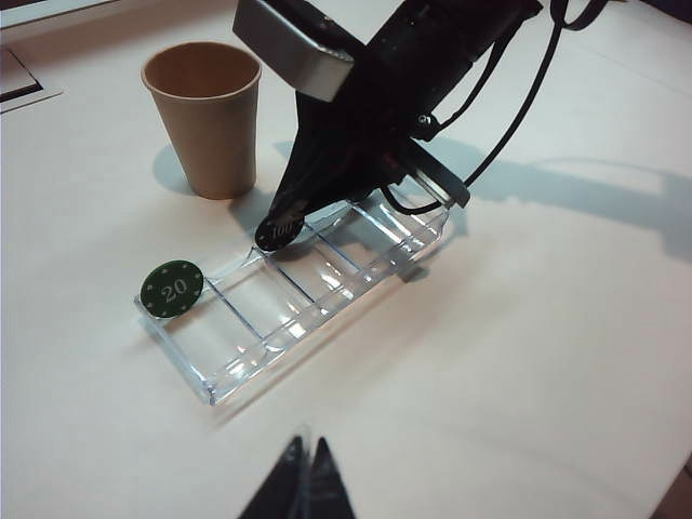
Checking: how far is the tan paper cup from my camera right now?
~36.0 cm
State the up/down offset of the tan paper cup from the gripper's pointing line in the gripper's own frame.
1.9 cm up
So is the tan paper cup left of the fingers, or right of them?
left
